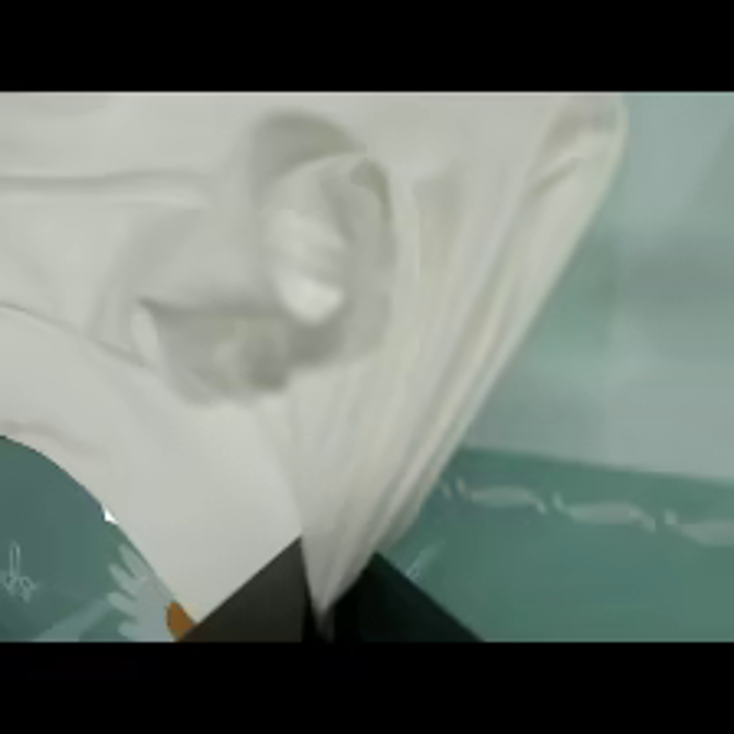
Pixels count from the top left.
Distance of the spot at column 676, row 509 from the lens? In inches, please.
Estimated at 9.8 in.
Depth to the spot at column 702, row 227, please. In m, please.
Roughly 0.206 m from the viewpoint.
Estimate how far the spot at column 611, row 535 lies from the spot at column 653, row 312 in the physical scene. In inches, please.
It comes to 3.3 in.
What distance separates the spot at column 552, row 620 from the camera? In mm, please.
It's roughly 293 mm from the lens.
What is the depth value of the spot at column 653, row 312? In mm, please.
Around 224 mm.
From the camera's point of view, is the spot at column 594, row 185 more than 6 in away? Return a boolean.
true
